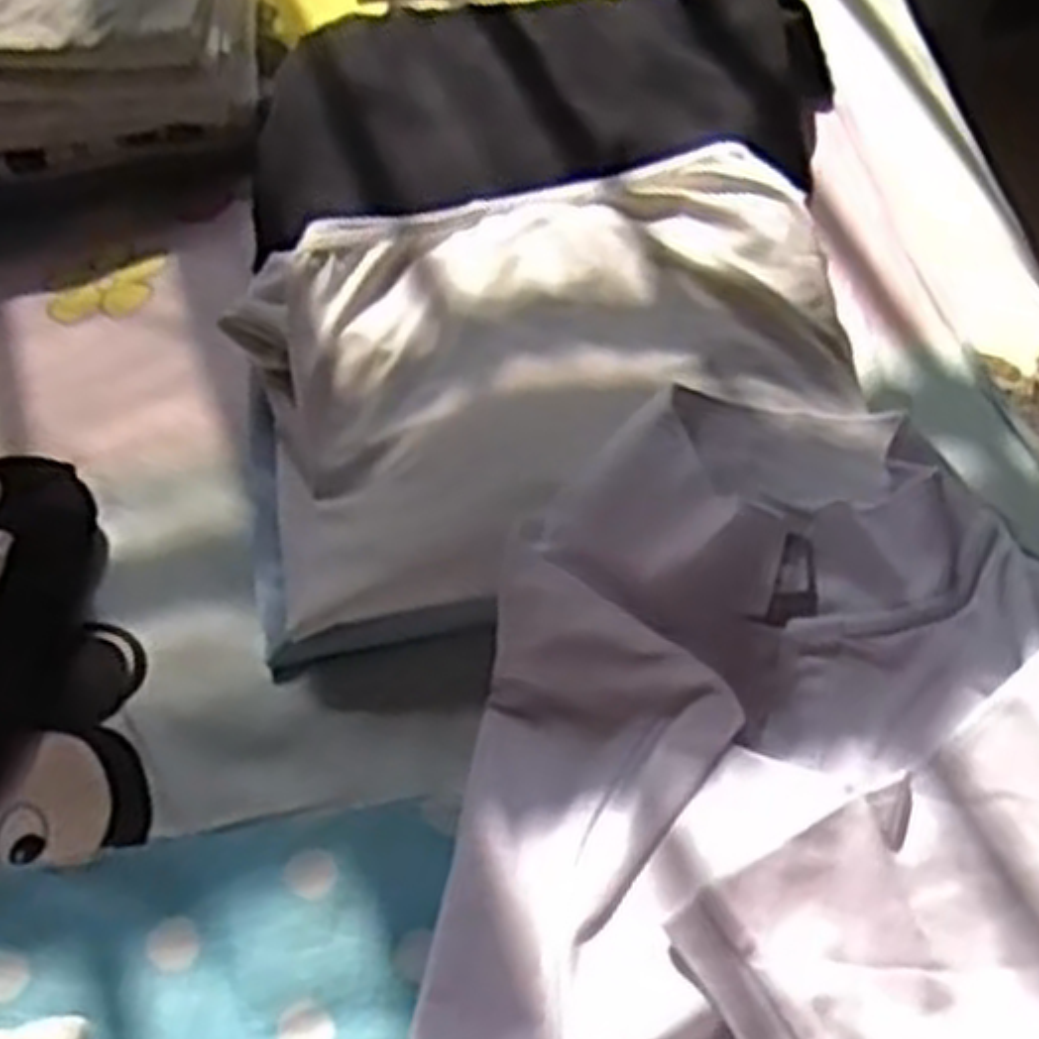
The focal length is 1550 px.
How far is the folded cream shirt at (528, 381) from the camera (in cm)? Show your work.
Edge pixels: (276, 453), (848, 337)
True size ≈ 29.6 cm
Size in the image = sqrt((848 - 276)^2 + (453 - 337)^2) = 584 px
Distance = focal length * true size / size in the image = 1550 * 29.6 / 584 = 78.6 cm
